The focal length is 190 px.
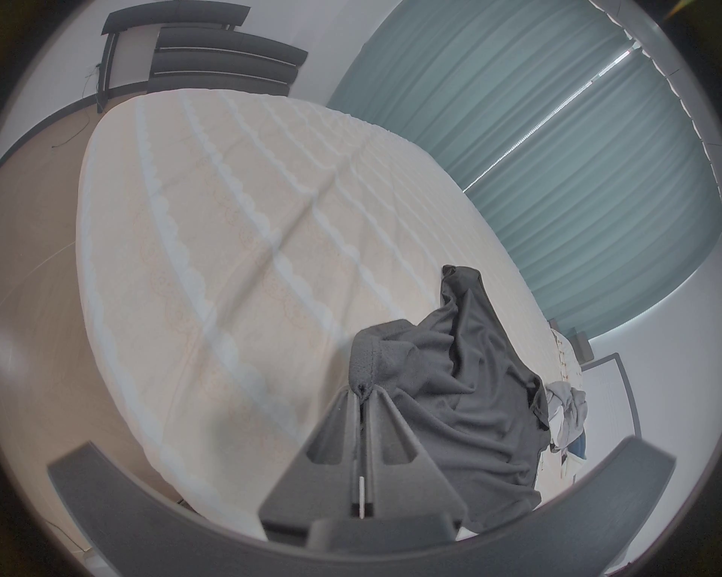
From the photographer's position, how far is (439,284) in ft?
0.966

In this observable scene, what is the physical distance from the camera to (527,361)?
1.373 ft

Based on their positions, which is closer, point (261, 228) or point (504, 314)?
point (261, 228)

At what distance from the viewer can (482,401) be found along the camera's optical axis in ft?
0.673

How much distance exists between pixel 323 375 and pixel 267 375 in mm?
42

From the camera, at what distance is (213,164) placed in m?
0.156

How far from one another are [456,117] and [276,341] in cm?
179.2

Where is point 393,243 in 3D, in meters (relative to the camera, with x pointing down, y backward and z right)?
(-0.064, -0.272, 0.047)

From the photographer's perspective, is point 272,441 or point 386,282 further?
point 386,282

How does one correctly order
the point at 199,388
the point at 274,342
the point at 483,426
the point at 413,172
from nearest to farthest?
the point at 199,388 < the point at 274,342 < the point at 483,426 < the point at 413,172

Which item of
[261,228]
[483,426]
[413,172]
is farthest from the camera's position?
[413,172]

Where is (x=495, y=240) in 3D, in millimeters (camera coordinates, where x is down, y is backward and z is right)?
(-258, -917, 737)

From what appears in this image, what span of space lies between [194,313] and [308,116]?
46.0 centimetres

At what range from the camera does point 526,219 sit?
3.638ft

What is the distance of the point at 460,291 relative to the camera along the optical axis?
29.2cm

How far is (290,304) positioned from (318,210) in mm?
122

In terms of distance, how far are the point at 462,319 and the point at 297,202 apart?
0.255m

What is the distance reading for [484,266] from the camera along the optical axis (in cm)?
50.3

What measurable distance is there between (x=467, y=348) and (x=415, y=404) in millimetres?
125

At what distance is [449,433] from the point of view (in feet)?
0.494

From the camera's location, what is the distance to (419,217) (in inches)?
14.84

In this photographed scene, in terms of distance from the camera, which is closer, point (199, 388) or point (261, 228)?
point (199, 388)

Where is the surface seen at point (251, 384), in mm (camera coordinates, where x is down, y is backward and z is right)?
(62, -108, -70)
